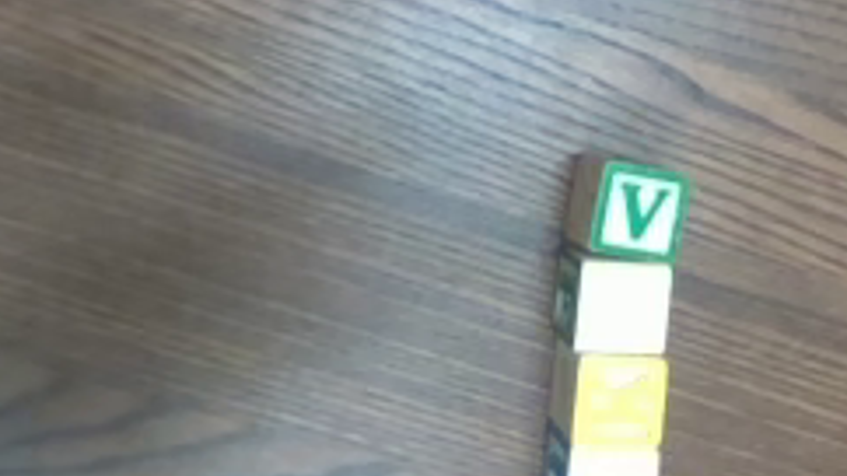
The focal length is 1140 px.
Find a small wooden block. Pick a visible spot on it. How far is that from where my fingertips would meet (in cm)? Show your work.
Where the fingertips would meet: at (472, 471), depth ≈ 9.5 cm
Small wooden block: at (614, 295), depth ≈ 36.5 cm
Ahead = object depth - fingertip depth = 36.5 - 9.5 = 27.0 cm
Right of the fingertips ≈ 4.3 cm
Down from the fingertips ≈ 3.9 cm
Total distance = sqrt(ahead^2 + right^2 + down^2) = sqrt(27.0^2 + 4.3^2 + 3.9^2) = 27.6 cm
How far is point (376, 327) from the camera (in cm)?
38.1
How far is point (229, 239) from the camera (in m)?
0.372
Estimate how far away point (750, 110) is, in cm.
40.5
